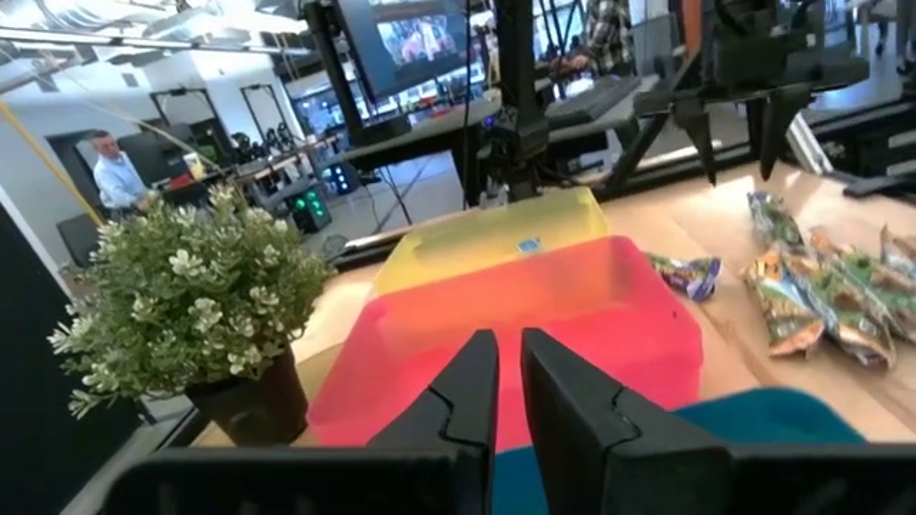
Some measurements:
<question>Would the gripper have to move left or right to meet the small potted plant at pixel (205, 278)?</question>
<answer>left</answer>
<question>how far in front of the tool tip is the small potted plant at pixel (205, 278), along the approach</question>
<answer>about 20.0 cm</answer>
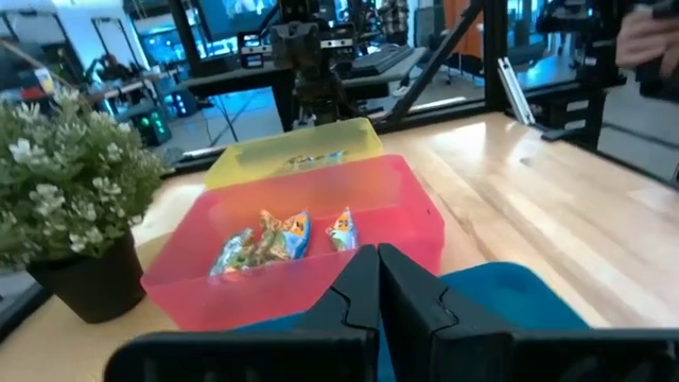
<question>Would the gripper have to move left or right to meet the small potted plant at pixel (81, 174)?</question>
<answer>left</answer>
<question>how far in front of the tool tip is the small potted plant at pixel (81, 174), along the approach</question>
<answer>about 18.7 cm</answer>
